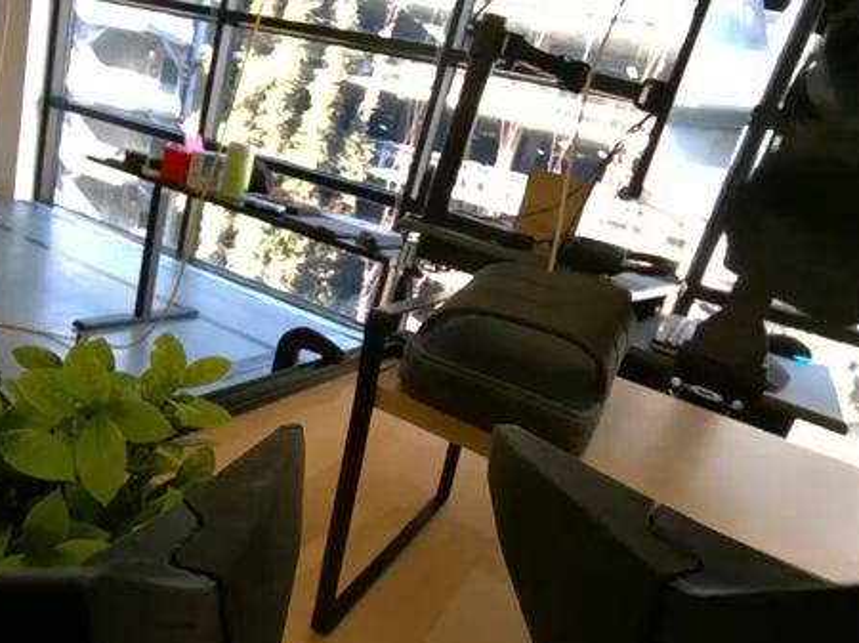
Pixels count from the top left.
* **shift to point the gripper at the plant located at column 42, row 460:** 10.5 centimetres left / 4.3 centimetres down.
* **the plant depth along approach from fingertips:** 7.3 centimetres.
